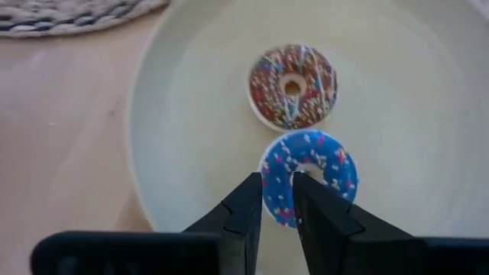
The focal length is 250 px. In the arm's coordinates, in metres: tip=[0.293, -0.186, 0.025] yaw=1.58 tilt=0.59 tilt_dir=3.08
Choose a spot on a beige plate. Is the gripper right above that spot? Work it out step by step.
Beige plate: at (192, 153)
Spot straight below the gripper: (267, 183)
Error right in the image ≈ -0.043 m
Error up in the image ≈ 0.020 m
Image right, in the arm's axes = (cos(yaw), sin(yaw)) = (cos(1.58), sin(1.58)) = (-0.009, 1.000)
Image up, in the arm's axes = (-sin(yaw), cos(yaw)) = (-1.000, -0.009)
Move = error right × image right + error up × image up = -0.043 × (-0.009, 1.000) + 0.020 × (-1.000, -0.009) = (-0.020, -0.043) m
New position = tip + move = (0.293, -0.186) + (-0.020, -0.043) = (0.273, -0.229) m
Length of the move = √((-0.020)² + (-0.043)²) = 0.047 m
Lined up (within 0.02 m)? 0.047 ≥ 0.02, so no
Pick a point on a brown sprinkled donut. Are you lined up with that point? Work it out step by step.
Brown sprinkled donut: at (292, 85)
Spot straight below the gripper: (267, 183)
Error right in the image ≈ 0.013 m
Error up in the image ≈ 0.049 m
Image right, in the arm's axes = (cos(yaw), sin(yaw)) = (cos(1.58), sin(1.58)) = (-0.009, 1.000)
Image up, in the arm's axes = (-sin(yaw), cos(yaw)) = (-1.000, -0.009)
Move = error right × image right + error up × image up = 0.013 × (-0.009, 1.000) + 0.049 × (-1.000, -0.009) = (-0.049, 0.013) m
New position = tip + move = (0.293, -0.186) + (-0.049, 0.013) = (0.244, -0.173) m
Length of the move = √((-0.049)² + 0.013²) = 0.051 m
Lined up (within 0.02 m)? 0.051 ≥ 0.02, so no
